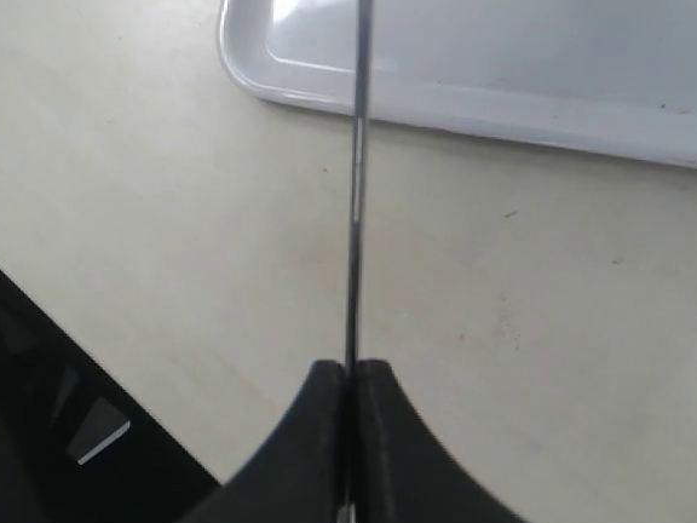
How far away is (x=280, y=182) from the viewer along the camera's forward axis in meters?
0.253

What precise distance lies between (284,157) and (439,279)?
0.275 feet

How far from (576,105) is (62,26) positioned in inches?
9.86

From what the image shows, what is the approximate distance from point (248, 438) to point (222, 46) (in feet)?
0.550

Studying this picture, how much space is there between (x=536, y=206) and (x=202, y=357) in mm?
154

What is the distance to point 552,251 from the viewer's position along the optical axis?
0.213 metres

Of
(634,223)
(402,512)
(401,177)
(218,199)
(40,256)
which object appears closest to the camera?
(402,512)

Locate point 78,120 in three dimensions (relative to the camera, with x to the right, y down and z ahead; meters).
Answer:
(-0.133, -0.069, 0.295)

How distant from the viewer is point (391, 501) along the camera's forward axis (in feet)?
0.233

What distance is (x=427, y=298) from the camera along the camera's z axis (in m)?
0.229

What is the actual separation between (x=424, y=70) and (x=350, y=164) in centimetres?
4.6

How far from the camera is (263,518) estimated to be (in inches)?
2.64

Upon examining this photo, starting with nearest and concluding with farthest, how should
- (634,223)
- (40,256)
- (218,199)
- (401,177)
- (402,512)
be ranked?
(402,512) → (634,223) → (401,177) → (218,199) → (40,256)

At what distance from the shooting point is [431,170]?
229 mm

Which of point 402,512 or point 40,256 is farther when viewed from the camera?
point 40,256

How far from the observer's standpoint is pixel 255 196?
257 mm

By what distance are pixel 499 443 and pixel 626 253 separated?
0.081 meters

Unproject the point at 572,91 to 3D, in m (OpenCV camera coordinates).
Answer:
(0.080, -0.060, 0.210)

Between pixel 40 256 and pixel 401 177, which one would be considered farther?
pixel 40 256

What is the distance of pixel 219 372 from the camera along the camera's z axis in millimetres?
262

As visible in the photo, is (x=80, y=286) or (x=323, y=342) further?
(x=80, y=286)

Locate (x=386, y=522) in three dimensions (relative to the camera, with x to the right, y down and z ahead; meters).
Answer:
(0.004, 0.028, 0.066)

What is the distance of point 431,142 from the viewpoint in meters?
0.230
